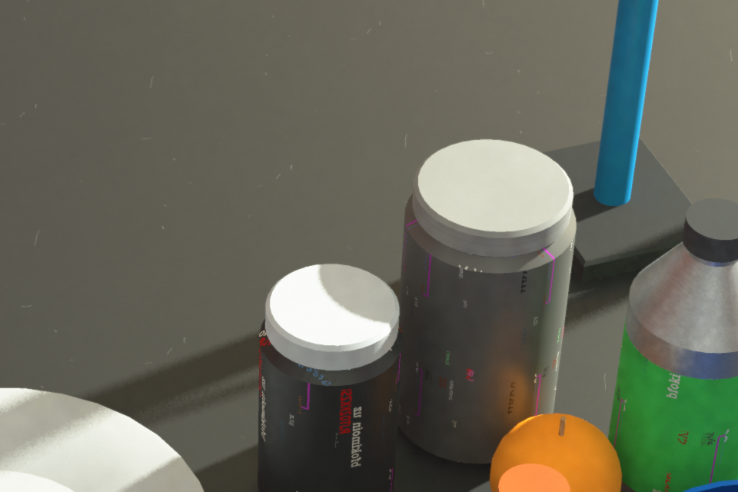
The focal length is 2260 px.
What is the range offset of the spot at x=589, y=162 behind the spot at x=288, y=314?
Approximately 0.271 m.
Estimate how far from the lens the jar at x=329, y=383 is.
1.007 m, roughly.
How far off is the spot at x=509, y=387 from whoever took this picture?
The spot at x=509, y=387 sits about 1.075 m away.
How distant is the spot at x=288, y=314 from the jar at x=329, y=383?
roughly 0.036 m
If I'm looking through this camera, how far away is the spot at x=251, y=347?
That's 1.173 m.
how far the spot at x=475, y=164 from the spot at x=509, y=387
Just about 0.108 m.
